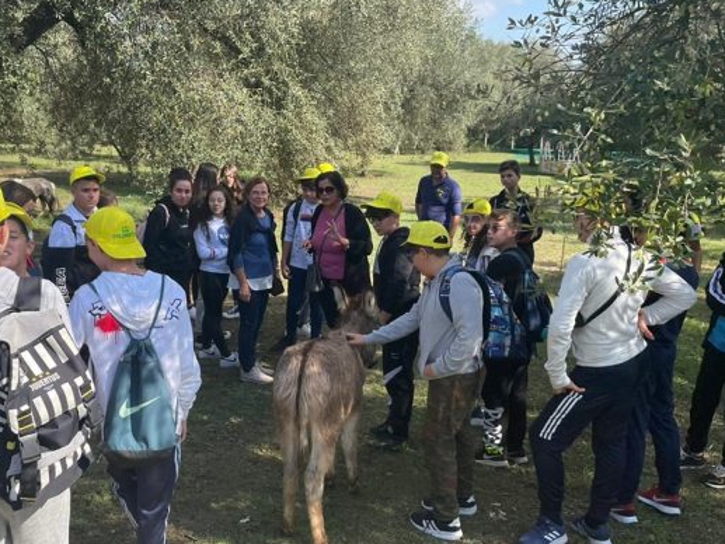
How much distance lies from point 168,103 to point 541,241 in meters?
9.62

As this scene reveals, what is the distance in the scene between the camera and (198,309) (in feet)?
27.3

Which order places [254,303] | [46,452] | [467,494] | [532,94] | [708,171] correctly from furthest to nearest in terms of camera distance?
1. [254,303]
2. [467,494]
3. [532,94]
4. [708,171]
5. [46,452]

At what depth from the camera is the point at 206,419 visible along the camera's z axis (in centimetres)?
606

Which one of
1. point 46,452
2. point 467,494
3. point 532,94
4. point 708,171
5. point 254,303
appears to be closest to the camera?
point 46,452

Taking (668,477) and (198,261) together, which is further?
(198,261)

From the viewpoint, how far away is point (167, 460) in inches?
135

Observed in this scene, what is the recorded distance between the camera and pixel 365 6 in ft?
34.4

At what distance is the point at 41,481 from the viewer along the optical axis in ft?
8.66

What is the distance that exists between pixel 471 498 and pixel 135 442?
2477 mm

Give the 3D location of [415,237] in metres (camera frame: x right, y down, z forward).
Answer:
(0.34, -0.22, 4.57)

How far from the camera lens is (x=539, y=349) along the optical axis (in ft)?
28.6

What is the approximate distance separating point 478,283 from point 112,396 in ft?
7.25

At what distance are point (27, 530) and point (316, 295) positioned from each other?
4684 mm

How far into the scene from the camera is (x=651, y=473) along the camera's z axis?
566cm

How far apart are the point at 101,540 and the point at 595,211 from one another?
3.42 metres

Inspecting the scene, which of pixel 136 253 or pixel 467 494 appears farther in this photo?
pixel 467 494

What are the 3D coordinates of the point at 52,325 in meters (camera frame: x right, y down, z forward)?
(-1.20, 0.21, 2.65)

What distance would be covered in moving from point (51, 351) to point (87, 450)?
488mm

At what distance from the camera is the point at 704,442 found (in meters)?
5.74

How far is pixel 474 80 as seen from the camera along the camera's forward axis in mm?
36283

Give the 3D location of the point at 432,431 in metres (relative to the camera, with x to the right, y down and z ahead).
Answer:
(0.43, 0.98, 4.45)
